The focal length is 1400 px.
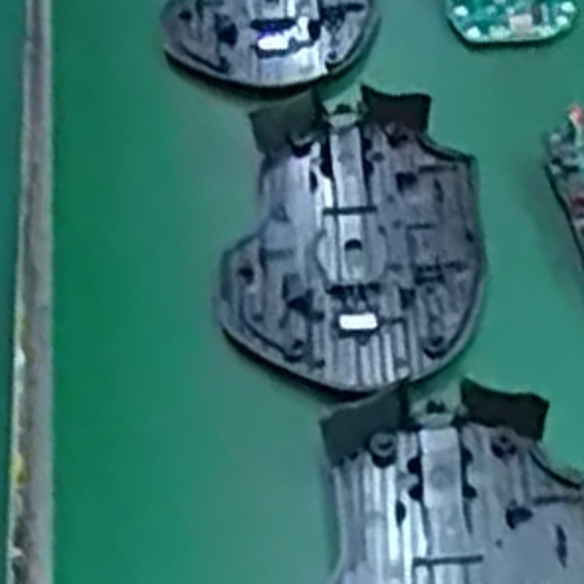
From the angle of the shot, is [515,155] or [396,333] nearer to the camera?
[396,333]

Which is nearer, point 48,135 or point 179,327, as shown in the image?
point 179,327

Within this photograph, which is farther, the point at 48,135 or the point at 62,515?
the point at 48,135

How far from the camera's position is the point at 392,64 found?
468 millimetres

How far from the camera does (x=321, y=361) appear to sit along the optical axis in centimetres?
38.6

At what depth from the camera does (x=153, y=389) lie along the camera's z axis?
39.5 centimetres

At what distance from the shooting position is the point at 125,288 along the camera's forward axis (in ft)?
1.385

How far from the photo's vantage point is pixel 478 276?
40.2 cm

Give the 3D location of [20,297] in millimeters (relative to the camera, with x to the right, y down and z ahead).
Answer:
(-79, 2, 414)

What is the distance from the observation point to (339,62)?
47.2cm

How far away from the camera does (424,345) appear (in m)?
0.386

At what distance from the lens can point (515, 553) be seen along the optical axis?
33.8cm

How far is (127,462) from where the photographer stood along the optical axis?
1.245 feet

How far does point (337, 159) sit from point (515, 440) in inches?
4.70

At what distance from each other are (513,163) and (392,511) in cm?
12.9

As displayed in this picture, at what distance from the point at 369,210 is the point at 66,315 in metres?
0.096

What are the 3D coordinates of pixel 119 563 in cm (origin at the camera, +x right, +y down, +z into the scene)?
(-4.3, 6.8, 35.9)

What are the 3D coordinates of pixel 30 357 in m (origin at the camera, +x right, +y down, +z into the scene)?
(-0.074, 0.018, 0.403)

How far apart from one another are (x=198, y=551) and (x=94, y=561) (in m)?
0.028

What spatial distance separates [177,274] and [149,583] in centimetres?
10.0

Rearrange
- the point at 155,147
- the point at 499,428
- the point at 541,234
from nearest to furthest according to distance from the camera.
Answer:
the point at 499,428 → the point at 541,234 → the point at 155,147

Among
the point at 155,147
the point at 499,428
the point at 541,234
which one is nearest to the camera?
the point at 499,428

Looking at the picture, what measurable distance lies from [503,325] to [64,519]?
0.424 feet
